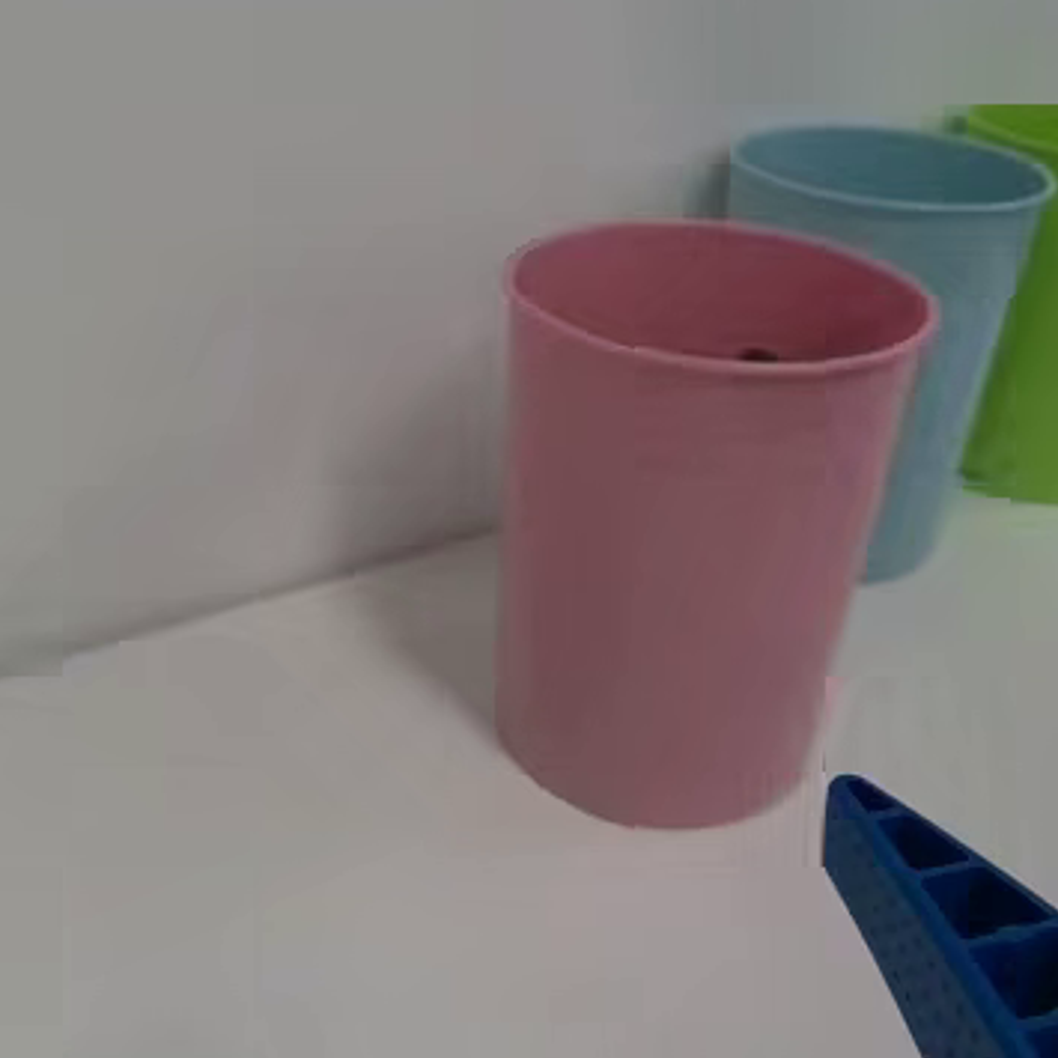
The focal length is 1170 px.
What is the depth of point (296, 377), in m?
0.607
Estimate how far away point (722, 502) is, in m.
0.426
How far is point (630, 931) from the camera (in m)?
0.464
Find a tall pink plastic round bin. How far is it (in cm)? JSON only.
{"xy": [695, 469], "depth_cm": 42.1}
